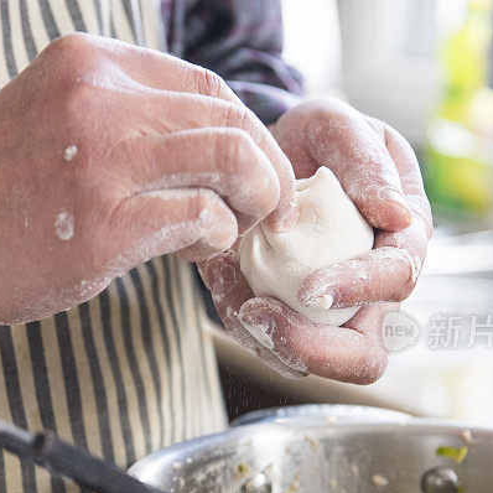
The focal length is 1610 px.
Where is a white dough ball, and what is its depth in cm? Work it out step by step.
Pixel: (306, 245)
Edge pixels: (270, 295), (344, 193)
Size in the image = √((344 - 270)² + (295 - 193)²) = 126 px
True size ≈ 4.8 cm
Depth = focal length · true size / size in the image = 1610 · 4.8 / 126 = 61.3 cm
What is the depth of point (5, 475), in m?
0.672
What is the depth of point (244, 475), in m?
0.673
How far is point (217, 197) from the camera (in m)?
0.537
